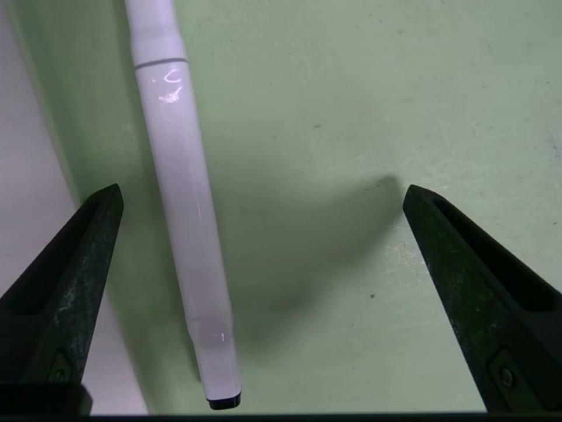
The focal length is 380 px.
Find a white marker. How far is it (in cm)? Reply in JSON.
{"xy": [159, 56], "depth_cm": 11.0}
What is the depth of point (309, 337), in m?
0.143
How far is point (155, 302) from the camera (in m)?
0.142
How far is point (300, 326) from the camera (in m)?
0.142
